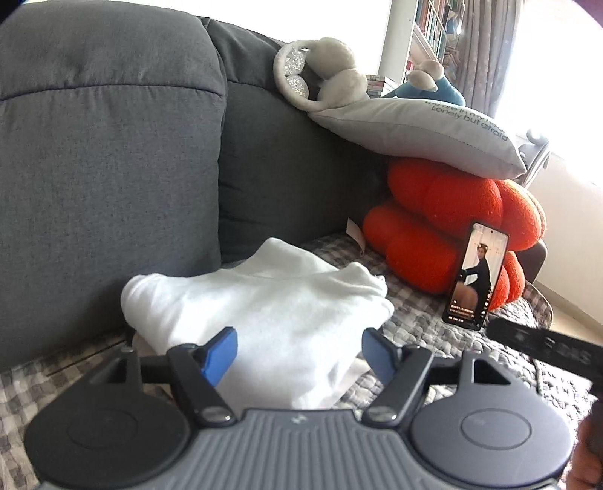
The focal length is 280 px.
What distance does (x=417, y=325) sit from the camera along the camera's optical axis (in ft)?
1.163

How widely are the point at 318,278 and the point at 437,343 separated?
8.05 inches

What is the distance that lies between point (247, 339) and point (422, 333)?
10.15 inches

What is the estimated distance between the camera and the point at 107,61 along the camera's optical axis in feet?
0.616

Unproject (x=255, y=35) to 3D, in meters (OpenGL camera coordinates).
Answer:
(-0.083, 0.445, -0.405)

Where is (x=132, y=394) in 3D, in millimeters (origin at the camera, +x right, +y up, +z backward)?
(-46, -36, -63)

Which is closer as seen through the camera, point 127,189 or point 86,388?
point 86,388

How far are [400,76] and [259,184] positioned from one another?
103.8 cm

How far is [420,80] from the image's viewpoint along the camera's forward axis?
1.304ft

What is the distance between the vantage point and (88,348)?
21.2 centimetres

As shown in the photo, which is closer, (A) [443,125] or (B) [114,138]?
(B) [114,138]

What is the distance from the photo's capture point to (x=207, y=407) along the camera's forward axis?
0.210 feet

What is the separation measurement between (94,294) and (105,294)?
0.012 metres

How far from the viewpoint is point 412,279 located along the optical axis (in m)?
0.435

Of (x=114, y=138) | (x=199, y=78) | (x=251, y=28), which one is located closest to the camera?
(x=114, y=138)

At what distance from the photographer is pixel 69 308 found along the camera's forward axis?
0.192m

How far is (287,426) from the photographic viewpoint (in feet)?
0.192
